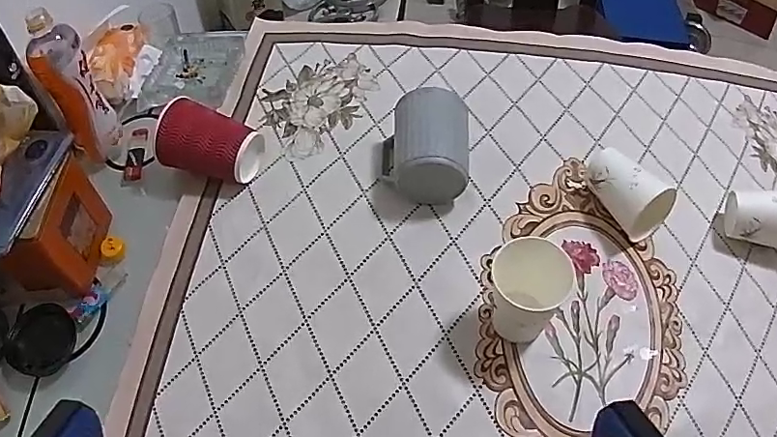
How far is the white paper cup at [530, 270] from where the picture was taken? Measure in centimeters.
49.6 cm
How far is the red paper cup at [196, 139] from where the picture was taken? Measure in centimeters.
64.9 cm
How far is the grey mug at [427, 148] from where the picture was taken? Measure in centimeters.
59.7 cm
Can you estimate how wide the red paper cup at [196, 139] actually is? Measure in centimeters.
7.4 cm
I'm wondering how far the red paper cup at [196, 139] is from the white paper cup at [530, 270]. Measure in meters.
0.386 m
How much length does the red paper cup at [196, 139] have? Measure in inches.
5.2 in
